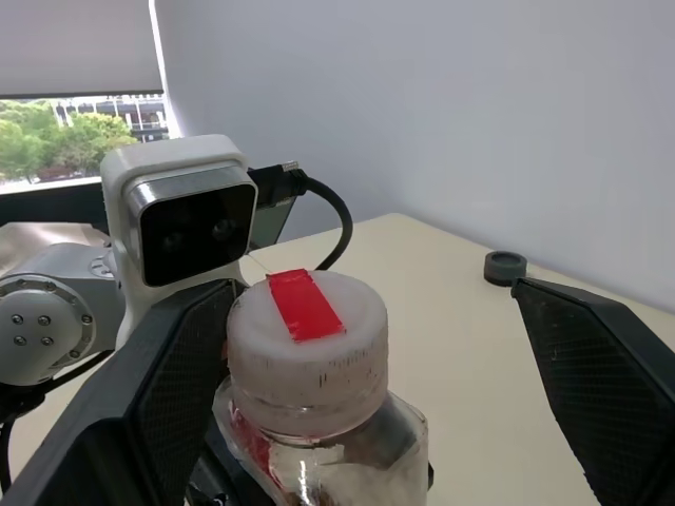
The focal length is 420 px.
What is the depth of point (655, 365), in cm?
6.2
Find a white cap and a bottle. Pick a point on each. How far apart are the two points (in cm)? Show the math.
White cap: at (317, 387), depth ≈ 8.4 cm
Bottle: at (310, 419), depth ≈ 8.7 cm
Difference in the image plane ≈ 0.8 cm
Depth difference = 8.7 − 8.4 = 0.3 cm
Distance = √(difference in the image plane² + depth difference²) = √(0.8² + 0.3²) = 0.9 cm
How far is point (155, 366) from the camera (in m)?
0.064
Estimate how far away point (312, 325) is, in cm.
9.0
